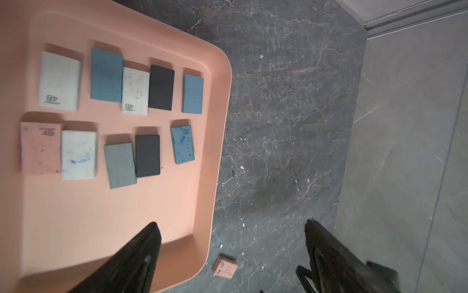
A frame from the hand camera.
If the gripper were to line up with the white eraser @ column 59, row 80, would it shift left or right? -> Left
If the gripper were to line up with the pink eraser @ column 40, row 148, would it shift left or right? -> Left
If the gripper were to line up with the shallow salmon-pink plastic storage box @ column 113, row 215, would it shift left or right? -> Left
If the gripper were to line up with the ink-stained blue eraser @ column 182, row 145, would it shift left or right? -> Left
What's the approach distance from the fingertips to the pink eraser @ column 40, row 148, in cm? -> 6.0 centimeters
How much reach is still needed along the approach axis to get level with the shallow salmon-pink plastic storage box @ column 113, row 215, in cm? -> 6.7 centimeters
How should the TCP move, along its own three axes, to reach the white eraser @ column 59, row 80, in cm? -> 15.0 centimeters to the left / 6.7 centimeters up / 8.5 centimeters forward
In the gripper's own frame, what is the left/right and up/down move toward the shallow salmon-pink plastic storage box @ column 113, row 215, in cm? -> 13.5 centimeters to the left / 6.6 centimeters down
